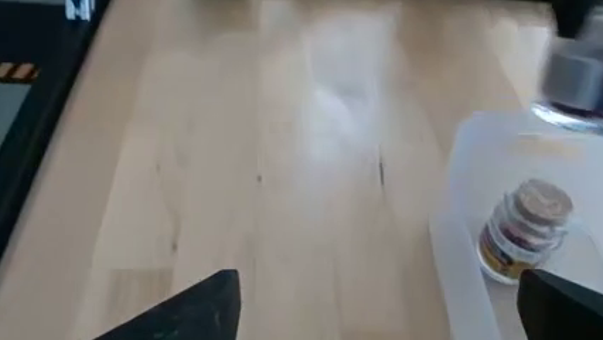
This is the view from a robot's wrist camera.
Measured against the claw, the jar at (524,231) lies right.
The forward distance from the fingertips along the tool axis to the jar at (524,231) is 14 cm.
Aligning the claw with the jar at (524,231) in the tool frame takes 9 cm right and 4 cm down.
